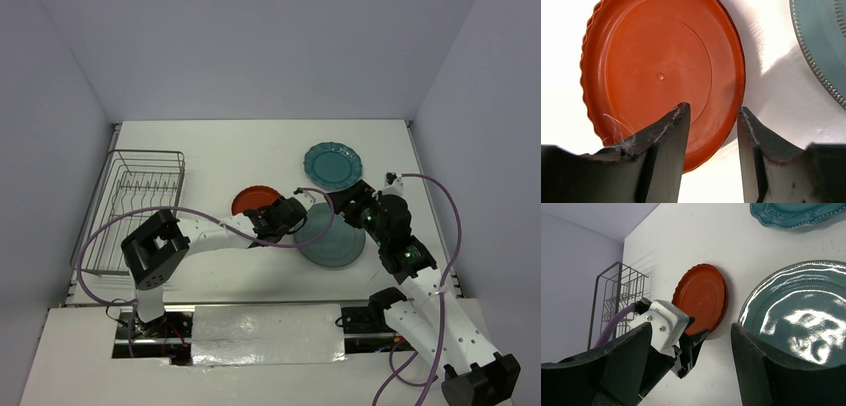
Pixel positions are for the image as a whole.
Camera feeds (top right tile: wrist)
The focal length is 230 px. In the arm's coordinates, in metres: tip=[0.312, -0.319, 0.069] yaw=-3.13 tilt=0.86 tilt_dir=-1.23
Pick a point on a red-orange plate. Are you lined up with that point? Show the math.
Red-orange plate: pixel (655, 64)
Going straight down, the gripper lands at: (734, 99)
Gap right in the image ≈ -0.081 m
Gap up in the image ≈ 0.029 m
Image right, in the arm's axes = (cos(yaw), sin(yaw)) = (cos(-3.13), sin(-3.13)) = (-1.000, -0.012)
Image up, in the arm's axes = (-sin(yaw), cos(yaw)) = (0.012, -1.000)
Move = gap right × image right + gap up × image up = -0.081 × (-1.000, -0.012) + 0.029 × (0.012, -1.000) = (0.081, -0.028) m
Goal = tip + move = (0.312, -0.319) + (0.081, -0.028) = (0.393, -0.347) m
Distance to move = √(0.081² + (-0.028)²) = 0.086 m
Lined up (within 0.02 m)? 0.086 ≥ 0.02, so no
